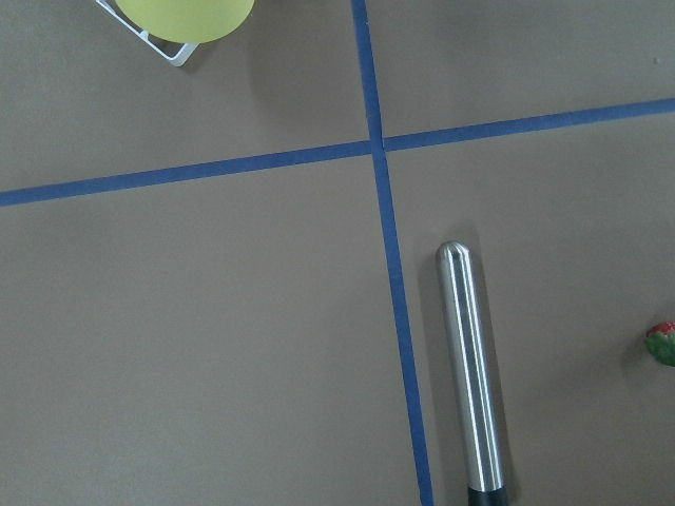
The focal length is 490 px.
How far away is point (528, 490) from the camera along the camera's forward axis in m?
0.359

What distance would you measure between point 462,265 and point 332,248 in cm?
9.0

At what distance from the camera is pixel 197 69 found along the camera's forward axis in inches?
13.16

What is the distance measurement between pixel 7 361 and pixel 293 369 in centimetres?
19.9

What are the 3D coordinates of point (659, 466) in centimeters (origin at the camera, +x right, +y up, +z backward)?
(23.9, -15.6, -36.1)

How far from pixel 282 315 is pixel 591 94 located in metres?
0.267

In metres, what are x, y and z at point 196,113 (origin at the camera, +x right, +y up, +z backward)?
(-0.097, 0.098, -0.336)

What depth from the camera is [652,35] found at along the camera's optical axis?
34.3 cm

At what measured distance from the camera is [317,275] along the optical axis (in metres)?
0.345

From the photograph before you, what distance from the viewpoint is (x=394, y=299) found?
34.8 centimetres

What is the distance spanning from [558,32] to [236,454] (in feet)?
1.227

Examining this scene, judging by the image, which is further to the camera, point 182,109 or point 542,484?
point 542,484

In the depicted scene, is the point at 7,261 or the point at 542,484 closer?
the point at 7,261

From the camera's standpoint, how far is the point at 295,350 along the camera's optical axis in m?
0.347

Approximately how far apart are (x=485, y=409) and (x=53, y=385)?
11.91 inches

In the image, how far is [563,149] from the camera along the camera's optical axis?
1.135 feet

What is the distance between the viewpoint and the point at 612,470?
360 mm

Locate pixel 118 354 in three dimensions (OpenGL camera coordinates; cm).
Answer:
(-15.3, -6.9, -34.3)

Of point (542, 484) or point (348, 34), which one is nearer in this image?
point (348, 34)

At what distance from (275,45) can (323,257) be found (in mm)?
149

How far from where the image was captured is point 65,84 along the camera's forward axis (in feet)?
1.088
